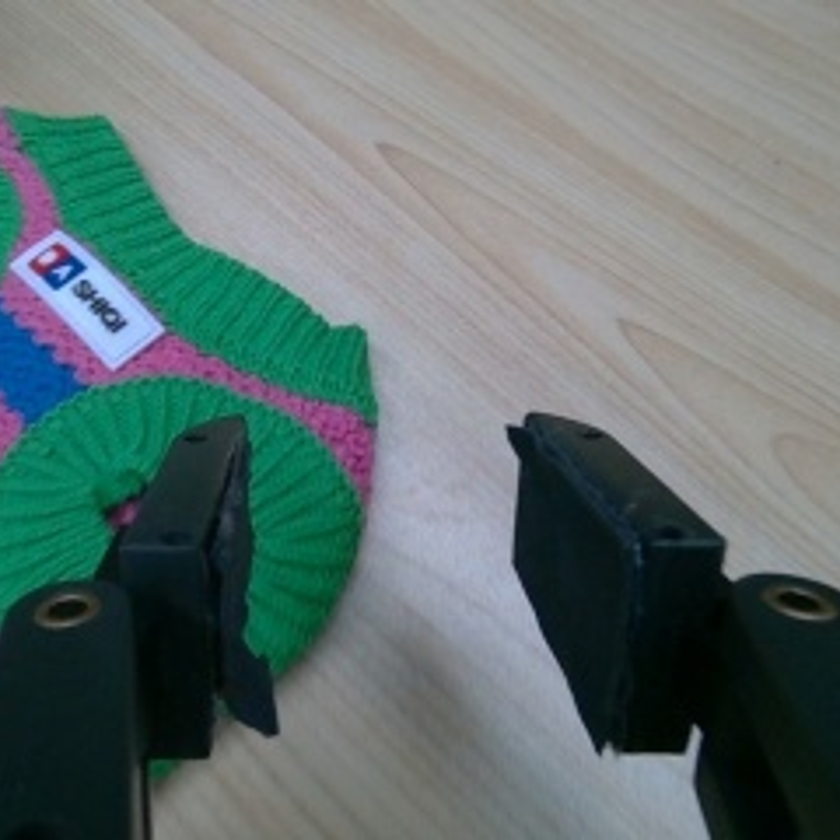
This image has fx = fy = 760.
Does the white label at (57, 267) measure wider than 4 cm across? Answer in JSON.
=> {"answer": false}
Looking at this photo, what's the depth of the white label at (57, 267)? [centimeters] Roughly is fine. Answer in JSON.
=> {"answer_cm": 17}
